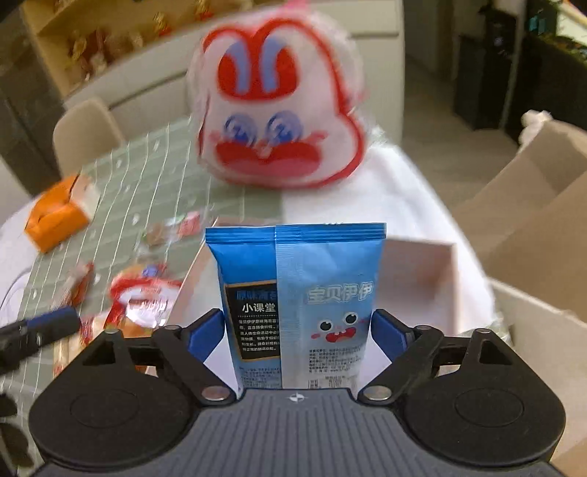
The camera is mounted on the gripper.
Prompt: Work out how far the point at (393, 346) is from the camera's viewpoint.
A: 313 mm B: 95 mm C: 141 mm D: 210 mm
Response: B: 95 mm

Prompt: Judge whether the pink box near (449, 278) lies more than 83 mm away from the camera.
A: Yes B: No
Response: A: Yes

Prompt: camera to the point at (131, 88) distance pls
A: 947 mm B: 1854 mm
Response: A: 947 mm

